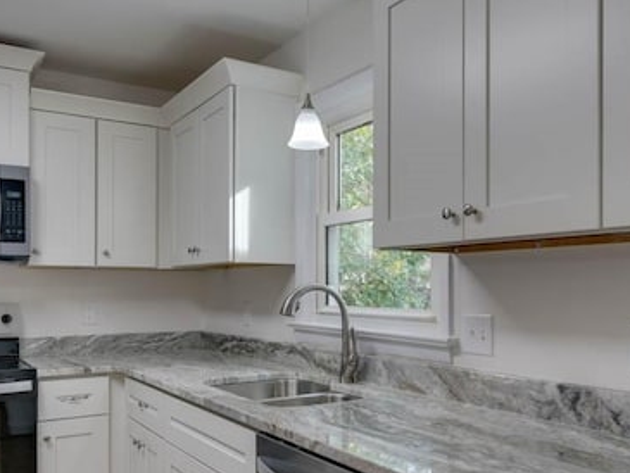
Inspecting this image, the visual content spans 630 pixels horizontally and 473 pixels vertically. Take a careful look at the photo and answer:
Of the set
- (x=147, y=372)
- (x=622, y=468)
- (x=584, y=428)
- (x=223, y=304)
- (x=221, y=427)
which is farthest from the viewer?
(x=223, y=304)

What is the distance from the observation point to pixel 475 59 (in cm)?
152

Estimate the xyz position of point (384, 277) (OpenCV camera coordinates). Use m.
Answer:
(0.28, 0.16, 2.47)

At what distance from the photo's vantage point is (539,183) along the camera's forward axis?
1336 millimetres

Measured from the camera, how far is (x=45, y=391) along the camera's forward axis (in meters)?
2.80

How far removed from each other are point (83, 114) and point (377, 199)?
2071 mm

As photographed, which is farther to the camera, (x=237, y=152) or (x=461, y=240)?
(x=237, y=152)

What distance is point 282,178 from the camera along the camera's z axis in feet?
9.50

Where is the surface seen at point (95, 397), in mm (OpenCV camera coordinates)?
(-987, 734, 2897)

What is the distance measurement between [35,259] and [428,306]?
2.01m

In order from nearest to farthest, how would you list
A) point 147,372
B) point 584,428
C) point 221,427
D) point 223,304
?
1. point 584,428
2. point 221,427
3. point 147,372
4. point 223,304

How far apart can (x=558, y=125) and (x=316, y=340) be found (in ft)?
5.44

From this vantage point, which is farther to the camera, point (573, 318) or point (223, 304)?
point (223, 304)

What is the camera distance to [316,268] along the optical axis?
2.80 metres

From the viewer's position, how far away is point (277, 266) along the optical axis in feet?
10.0

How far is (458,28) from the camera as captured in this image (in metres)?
1.58

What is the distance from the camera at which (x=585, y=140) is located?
4.04 feet

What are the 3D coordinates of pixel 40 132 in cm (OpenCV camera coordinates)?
(-133, -50, 321)

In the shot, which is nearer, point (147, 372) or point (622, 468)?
point (622, 468)

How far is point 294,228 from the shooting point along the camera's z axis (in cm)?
291

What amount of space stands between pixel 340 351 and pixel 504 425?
1.04 m

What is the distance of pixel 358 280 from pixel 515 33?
4.57 ft

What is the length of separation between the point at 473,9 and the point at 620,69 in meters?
0.47
